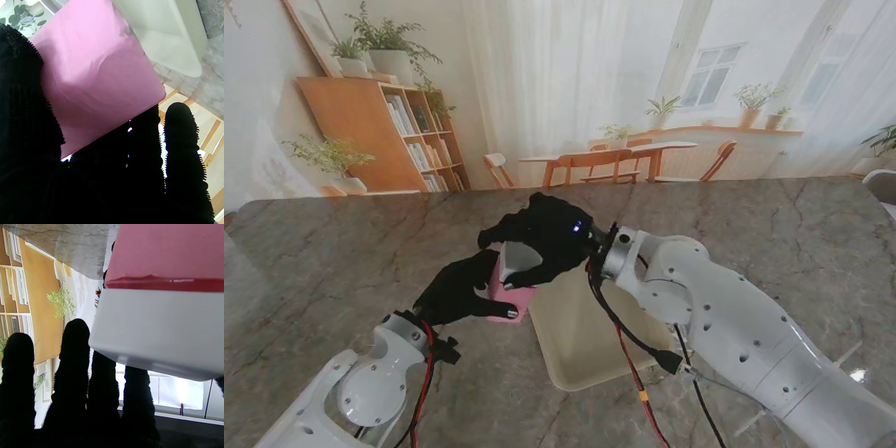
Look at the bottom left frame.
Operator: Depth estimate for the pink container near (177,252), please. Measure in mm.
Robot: Depth: 81 millimetres.
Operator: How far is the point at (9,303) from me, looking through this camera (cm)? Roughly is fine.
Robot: Looks like 39 centimetres.
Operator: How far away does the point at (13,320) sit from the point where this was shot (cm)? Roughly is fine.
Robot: 40 centimetres or so.
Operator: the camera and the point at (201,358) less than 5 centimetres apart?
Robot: No.
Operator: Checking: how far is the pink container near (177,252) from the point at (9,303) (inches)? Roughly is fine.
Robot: Best guess: 17 inches.
